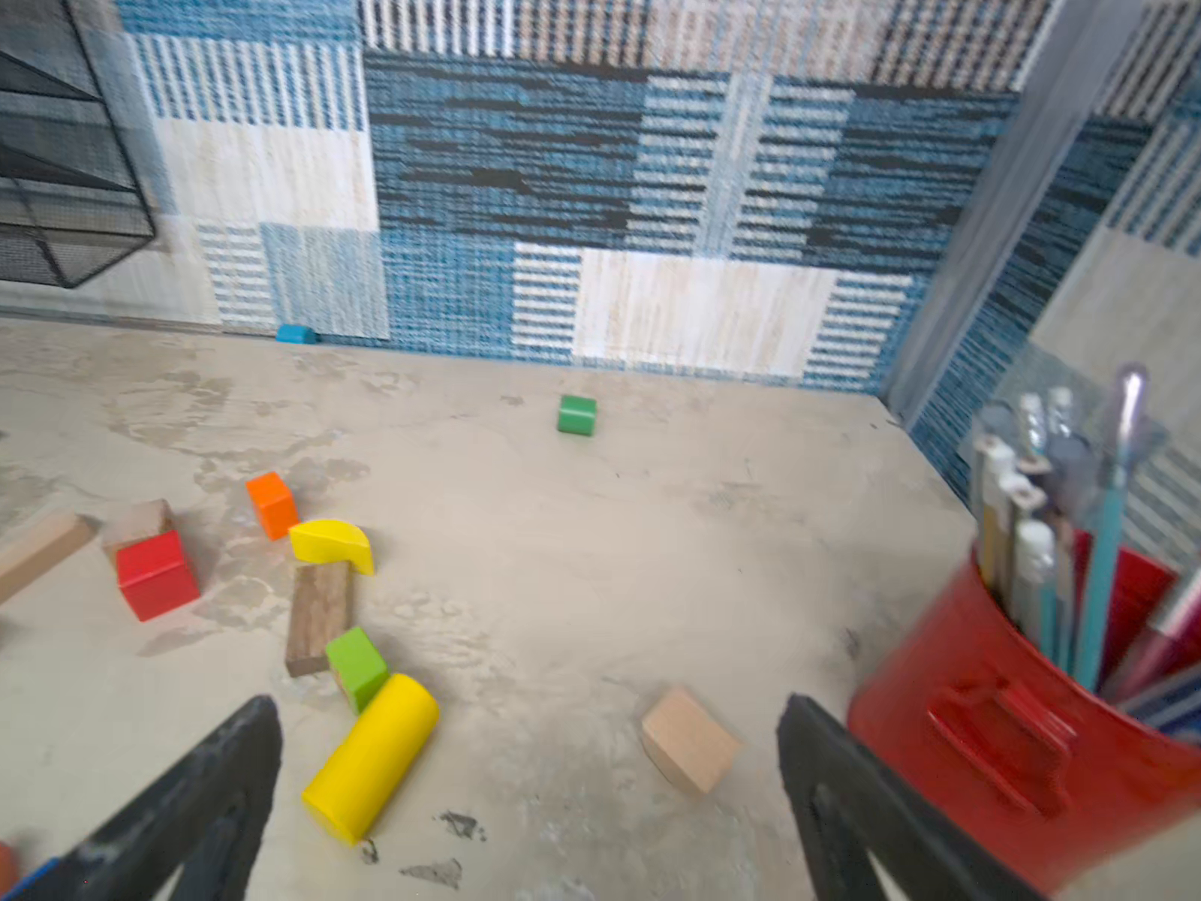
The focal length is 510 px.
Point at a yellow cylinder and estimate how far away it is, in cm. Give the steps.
Position in the image: (347, 796)
Endpoints: (347, 737), (402, 778)
Size in the image = sqrt((402 - 347)**2 + (778 - 737)**2) = 69 px
True size ~ 2.9 cm
Depth = focal length * true size / size in the image = 510 * 2.9 / 69 = 21.4 cm
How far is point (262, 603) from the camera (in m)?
0.298
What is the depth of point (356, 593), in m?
0.306
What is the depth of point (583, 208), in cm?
49.1
